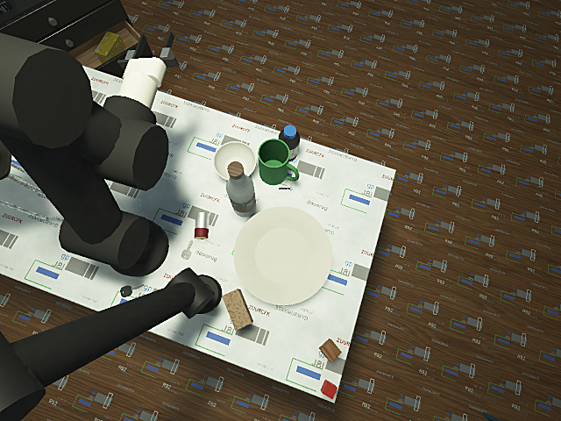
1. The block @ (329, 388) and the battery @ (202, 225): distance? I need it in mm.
459 mm
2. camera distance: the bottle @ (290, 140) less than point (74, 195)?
nope
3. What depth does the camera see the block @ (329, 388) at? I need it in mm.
654 mm
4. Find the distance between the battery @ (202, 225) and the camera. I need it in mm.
737 mm
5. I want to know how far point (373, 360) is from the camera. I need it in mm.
1349 mm
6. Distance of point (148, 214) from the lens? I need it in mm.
774 mm
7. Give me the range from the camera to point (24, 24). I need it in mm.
1173 mm
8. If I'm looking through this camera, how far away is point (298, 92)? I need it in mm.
1730 mm
